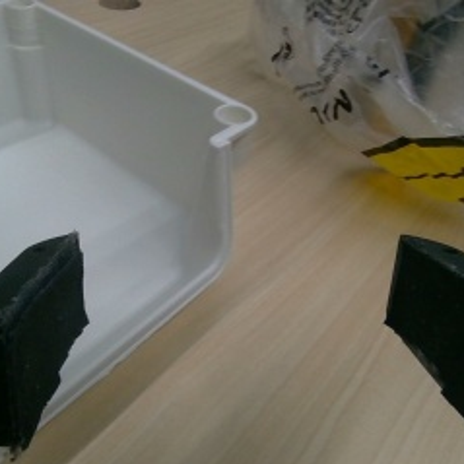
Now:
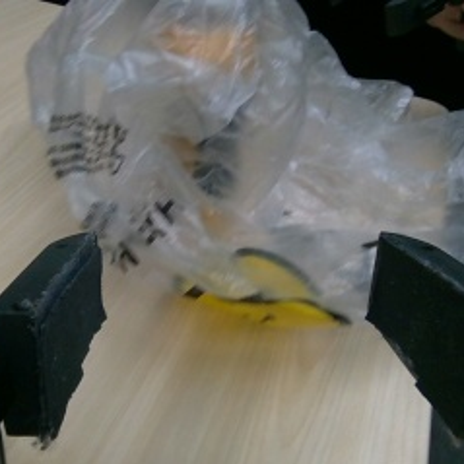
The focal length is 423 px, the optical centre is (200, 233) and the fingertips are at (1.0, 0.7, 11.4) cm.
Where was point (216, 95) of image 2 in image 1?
out of view
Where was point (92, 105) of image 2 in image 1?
out of view
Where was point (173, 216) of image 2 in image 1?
[394, 76]
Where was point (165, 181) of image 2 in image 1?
[386, 54]
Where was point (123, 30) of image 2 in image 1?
out of view
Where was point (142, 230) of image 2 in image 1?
[365, 82]
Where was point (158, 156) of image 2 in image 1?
[386, 29]
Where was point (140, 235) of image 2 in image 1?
[362, 85]
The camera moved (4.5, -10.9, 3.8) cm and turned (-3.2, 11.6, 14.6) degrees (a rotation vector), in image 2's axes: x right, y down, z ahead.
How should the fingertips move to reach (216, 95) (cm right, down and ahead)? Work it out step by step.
Match in image 1: out of view, so can't triangulate
Estimated depth ≈ 19.9 cm
Right of the camera = (x − centre x) × depth ÷ focal length = (216 − 200) × 19.9 ÷ 423 = 0.8 cm
Down from the camera = (y − centre y) × depth ÷ focal length = (95 − 233) × 19.9 ÷ 423 = -6.5 cm
Offset = (right, down, depth) − fingertips = (0.8, -6.5, 19.9) − (1.0, 0.7, 11.4) = (-0.2, -7.2, 8.5) cm
Between the fingers? no
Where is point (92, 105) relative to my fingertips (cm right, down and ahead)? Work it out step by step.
Match in image 1: out of view, so can't triangulate
Estimated depth ≈ 20.4 cm
Right of the camera = (x − centre x) × depth ÷ focal length = (92 − 200) × 20.4 ÷ 423 = -5.2 cm
Down from the camera = (y − centre y) × depth ÷ focal length = (105 − 233) × 20.4 ÷ 423 = -6.2 cm
Offset = (right, down, depth) − fingertips = (-5.2, -6.2, 20.4) − (1.0, 0.7, 11.4) = (-6.2, -6.9, 9.0) cm
Between the fingers? no
